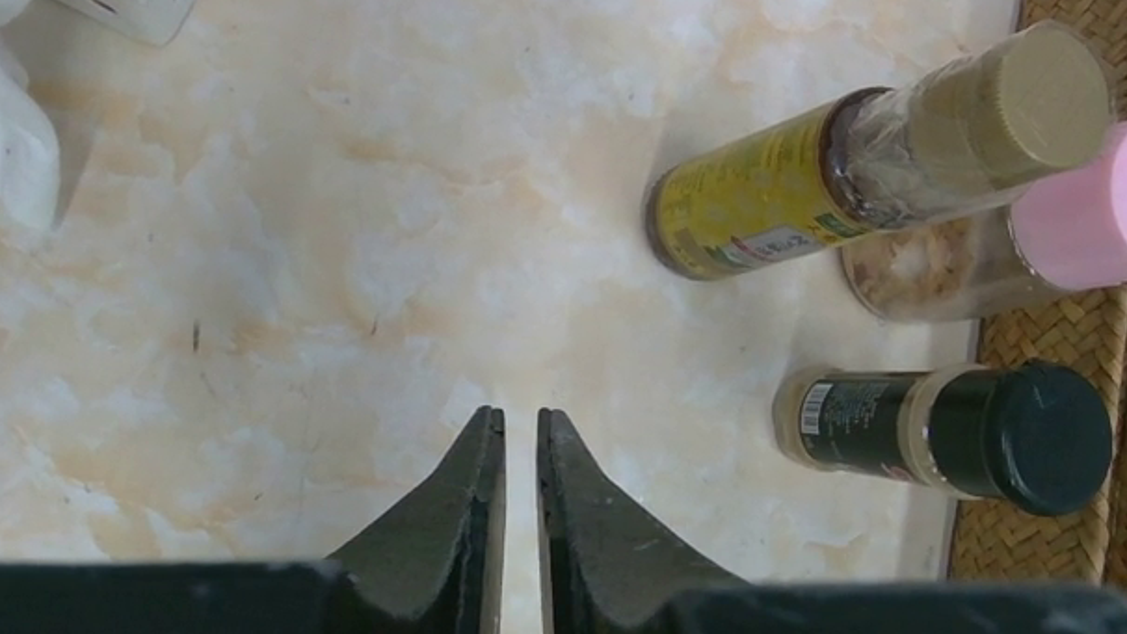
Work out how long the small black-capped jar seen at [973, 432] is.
The longest measurement of the small black-capped jar seen at [973, 432] is around 107 millimetres.
